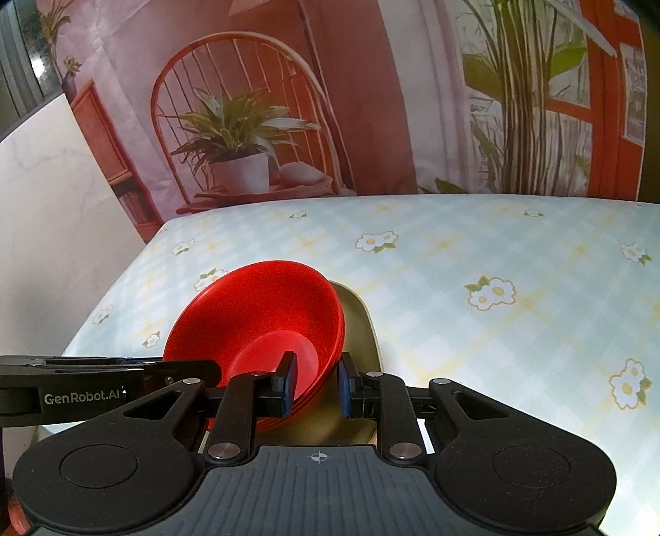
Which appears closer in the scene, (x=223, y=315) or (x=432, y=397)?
(x=432, y=397)

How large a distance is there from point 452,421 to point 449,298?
0.672 ft

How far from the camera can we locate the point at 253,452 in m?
0.057

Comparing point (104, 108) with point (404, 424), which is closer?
point (404, 424)

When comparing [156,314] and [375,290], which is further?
[156,314]

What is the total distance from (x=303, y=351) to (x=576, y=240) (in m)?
0.310

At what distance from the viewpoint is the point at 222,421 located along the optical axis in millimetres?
66

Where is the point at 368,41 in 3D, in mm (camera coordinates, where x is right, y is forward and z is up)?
(65, 322, 338)

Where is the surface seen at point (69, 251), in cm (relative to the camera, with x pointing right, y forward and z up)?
(-88.7, 81.2, 12.4)

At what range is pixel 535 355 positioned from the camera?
0.608ft

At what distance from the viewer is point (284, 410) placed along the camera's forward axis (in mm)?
93

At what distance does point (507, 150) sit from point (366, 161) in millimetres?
231

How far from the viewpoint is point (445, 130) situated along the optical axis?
38.4 cm

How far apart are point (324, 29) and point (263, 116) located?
0.193m

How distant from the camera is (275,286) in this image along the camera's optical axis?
0.206m

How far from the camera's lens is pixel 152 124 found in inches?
21.47

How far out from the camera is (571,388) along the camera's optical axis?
0.513ft

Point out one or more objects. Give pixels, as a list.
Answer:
- white wall (54, 230)
- olive plates (359, 330)
